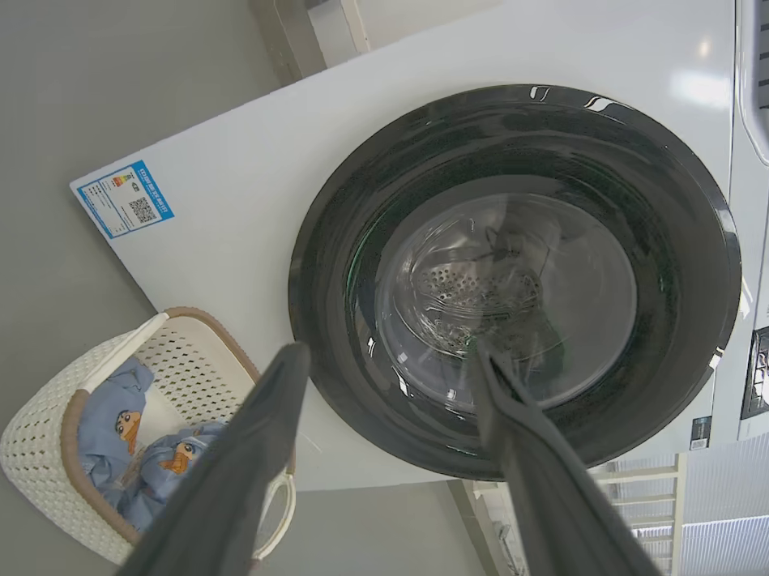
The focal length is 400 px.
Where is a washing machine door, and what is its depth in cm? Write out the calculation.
Pixel: (367, 243)
Opposite edges: (290, 314), (739, 246)
Apparent size = sqrt((739 - 290)^2 + (314 - 246)^2) = 454 px
Real size: about 43.6 cm
Distance = focal length * real size / apparent size = 400 * 43.6 / 454 = 38.4 cm
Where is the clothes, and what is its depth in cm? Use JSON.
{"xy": [104, 429], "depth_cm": 37.6}
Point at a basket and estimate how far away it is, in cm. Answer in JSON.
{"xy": [34, 454], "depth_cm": 31.9}
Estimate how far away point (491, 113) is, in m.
0.326
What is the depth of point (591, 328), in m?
0.467
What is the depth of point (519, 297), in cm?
49.1
